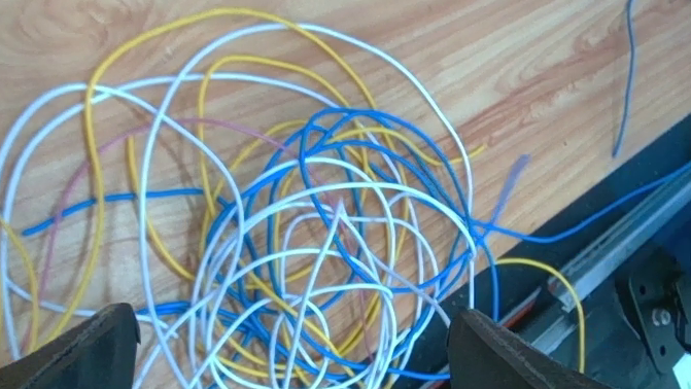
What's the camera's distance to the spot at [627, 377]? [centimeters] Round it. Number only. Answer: 38
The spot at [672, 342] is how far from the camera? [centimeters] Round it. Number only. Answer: 41
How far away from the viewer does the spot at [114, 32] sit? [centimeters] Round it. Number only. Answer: 24
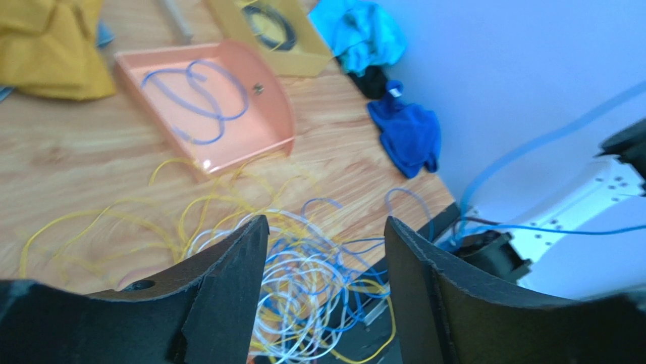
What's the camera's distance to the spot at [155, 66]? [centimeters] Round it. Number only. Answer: 45
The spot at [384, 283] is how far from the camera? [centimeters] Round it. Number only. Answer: 51
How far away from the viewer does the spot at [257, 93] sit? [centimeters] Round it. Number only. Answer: 51
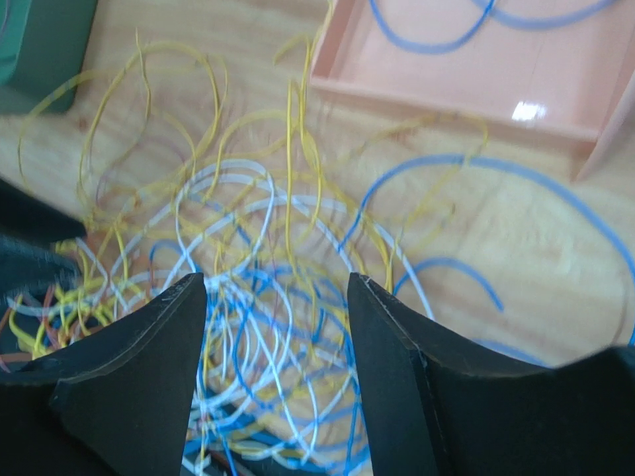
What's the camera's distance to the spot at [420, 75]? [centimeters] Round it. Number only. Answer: 28
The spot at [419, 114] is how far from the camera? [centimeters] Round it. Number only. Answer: 26
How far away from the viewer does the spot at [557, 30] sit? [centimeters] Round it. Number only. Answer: 26
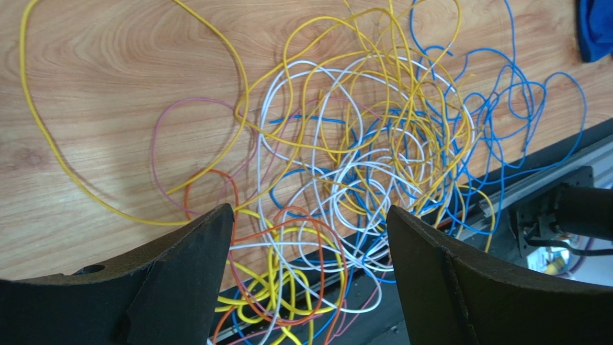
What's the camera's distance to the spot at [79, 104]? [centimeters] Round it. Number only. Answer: 17
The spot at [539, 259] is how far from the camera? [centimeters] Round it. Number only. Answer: 41
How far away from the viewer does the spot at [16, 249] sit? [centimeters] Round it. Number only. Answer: 16
